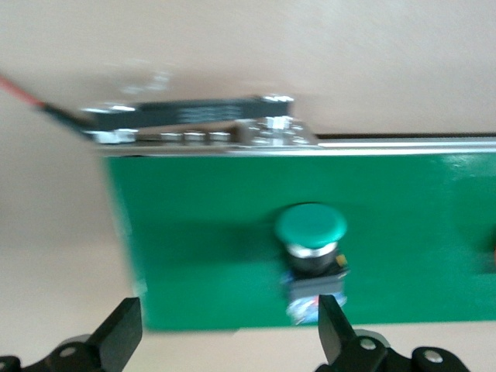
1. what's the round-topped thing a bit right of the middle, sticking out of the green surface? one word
button
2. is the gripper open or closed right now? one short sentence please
the gripper is open.
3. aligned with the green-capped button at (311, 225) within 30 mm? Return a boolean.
false
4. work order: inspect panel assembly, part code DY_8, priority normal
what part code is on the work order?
part code DY_8
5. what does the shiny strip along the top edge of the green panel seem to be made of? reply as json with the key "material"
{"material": "metal"}
